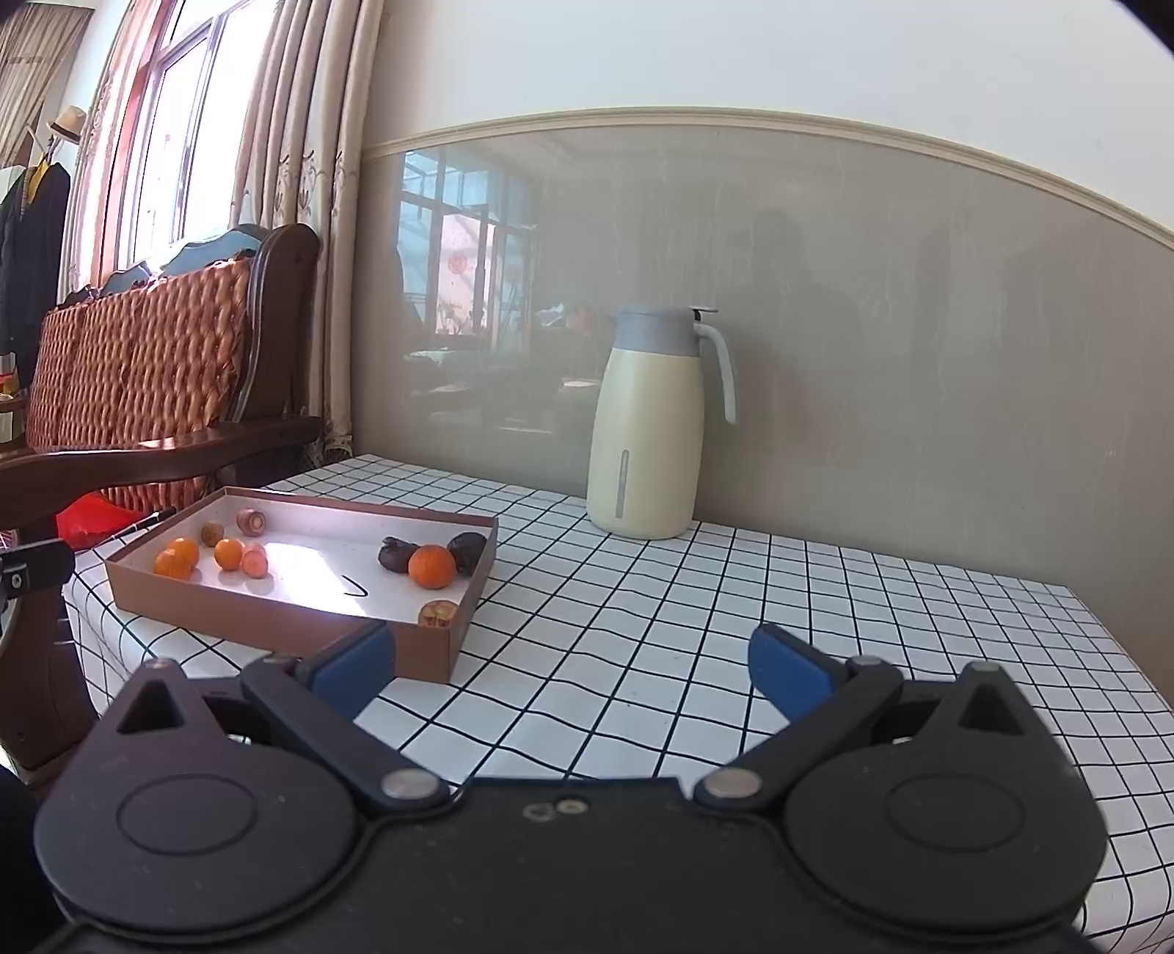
Q: Scanning the photo from the right edge inward, does the cream thermos jug at pixel <650, 415> show up earlier than the tangerine at pixel <430, 568>?
A: yes
Q: If a cursor that belongs on the cream thermos jug at pixel <650, 415> sat on the tangerine at pixel <430, 568> instead, which way would it be off, right or left?
A: left
